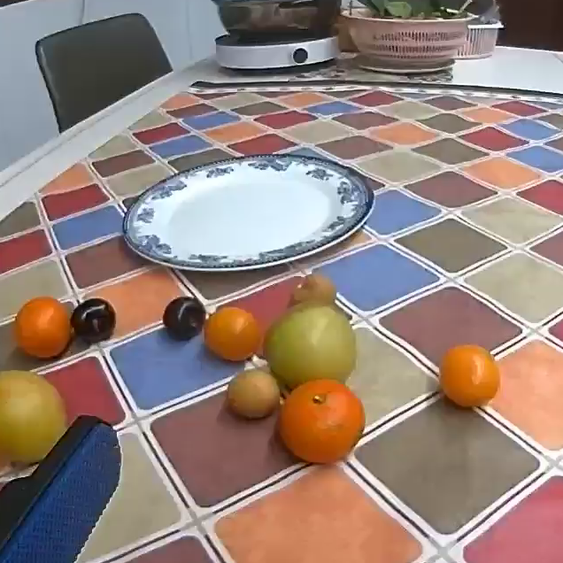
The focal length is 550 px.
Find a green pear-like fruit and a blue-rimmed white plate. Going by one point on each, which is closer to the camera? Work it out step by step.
Green pear-like fruit: at (312, 346), depth ≈ 26.6 cm
Blue-rimmed white plate: at (248, 212), depth ≈ 47.1 cm
Comparison: 26.6 < 47.1
Answer: green pear-like fruit
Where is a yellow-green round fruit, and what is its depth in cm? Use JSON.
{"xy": [21, 415], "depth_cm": 22.3}
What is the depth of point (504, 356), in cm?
30.9
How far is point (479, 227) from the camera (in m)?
0.446
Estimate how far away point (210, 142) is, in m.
0.650
